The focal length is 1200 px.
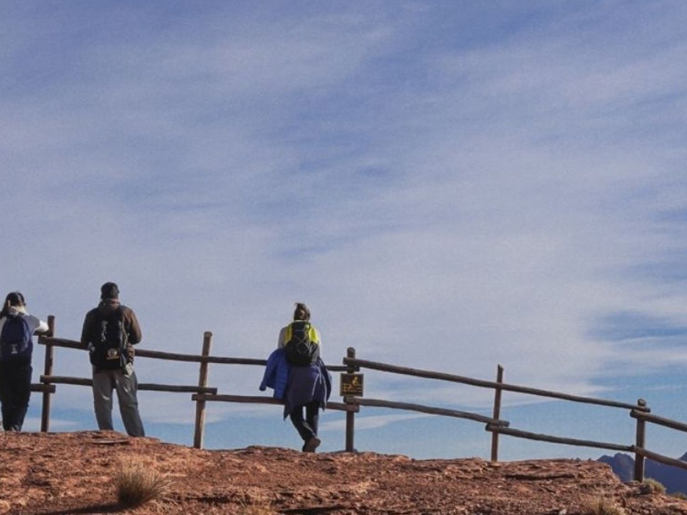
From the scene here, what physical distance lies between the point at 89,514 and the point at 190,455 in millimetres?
2920

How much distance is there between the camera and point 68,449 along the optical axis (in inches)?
599

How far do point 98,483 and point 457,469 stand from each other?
496 cm

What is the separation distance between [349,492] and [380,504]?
0.52 m

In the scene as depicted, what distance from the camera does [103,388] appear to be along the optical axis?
56.5ft

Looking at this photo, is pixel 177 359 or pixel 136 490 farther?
pixel 177 359

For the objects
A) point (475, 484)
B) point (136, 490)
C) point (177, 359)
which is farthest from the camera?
point (177, 359)

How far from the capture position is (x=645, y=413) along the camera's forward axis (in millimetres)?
18359

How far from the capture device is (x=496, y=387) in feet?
64.7

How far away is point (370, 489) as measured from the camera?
14717 mm

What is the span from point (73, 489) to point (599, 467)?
752 centimetres

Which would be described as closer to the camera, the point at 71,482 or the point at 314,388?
the point at 71,482

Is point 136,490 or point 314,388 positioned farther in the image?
point 314,388

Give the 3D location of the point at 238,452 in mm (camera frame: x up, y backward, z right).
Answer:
(-2668, -16510, -1440)

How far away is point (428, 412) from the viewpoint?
64.3 feet

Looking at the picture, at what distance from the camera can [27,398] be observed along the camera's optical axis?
56.3ft

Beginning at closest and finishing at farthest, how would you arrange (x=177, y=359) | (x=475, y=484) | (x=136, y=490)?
1. (x=136, y=490)
2. (x=475, y=484)
3. (x=177, y=359)

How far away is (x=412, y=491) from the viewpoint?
14766 millimetres

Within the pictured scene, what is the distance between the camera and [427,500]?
562 inches

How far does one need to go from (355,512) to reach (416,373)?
6.02 meters

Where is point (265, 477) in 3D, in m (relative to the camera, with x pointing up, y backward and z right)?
(-2.71, -14.86, -0.97)

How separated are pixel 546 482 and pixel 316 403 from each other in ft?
11.9

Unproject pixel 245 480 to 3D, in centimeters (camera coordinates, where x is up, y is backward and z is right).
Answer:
(-270, -1460, -118)
